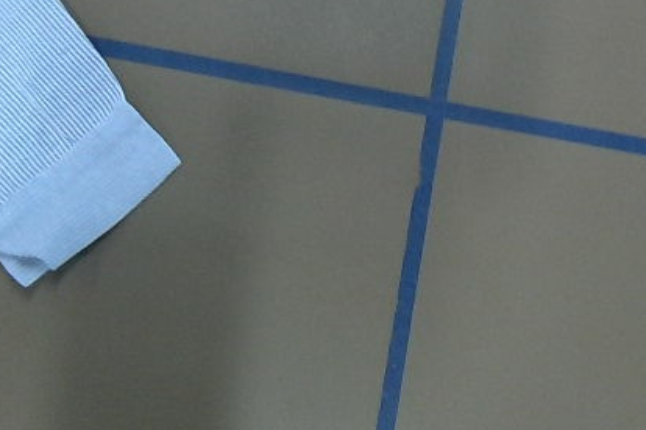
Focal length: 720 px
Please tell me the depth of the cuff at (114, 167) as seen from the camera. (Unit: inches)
15.0 in

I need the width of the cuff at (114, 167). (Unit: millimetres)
44 mm

